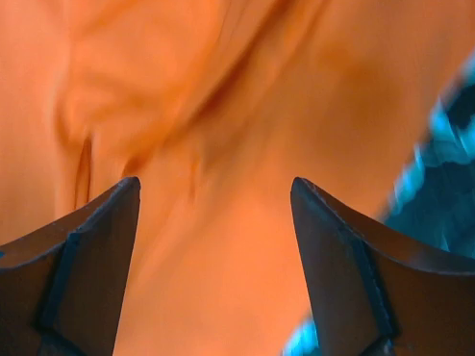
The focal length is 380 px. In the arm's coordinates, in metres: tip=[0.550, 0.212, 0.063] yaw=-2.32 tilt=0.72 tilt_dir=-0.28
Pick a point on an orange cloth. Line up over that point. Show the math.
Orange cloth: pixel (217, 51)
Going straight down, the gripper lands at: (246, 157)
Gap right in the picture ≈ -0.012 m
Gap up in the picture ≈ 0.051 m
Picture right, in the arm's axes = (cos(yaw), sin(yaw)) = (cos(-2.32), sin(-2.32)) = (-0.681, -0.732)
Picture up, in the arm's axes = (-sin(yaw), cos(yaw)) = (0.732, -0.681)
Move = gap right * picture right + gap up * picture up = -0.012 * (-0.681, -0.732) + 0.051 * (0.732, -0.681) = (0.046, -0.026) m
New position = tip + move = (0.550, 0.212) + (0.046, -0.026) = (0.596, 0.186) m
Length of the move = sqrt(0.046^2 + (-0.026)^2) = 0.053 m
Lined up before the move (within 0.02 m)? 0.053 >= 0.02, so no
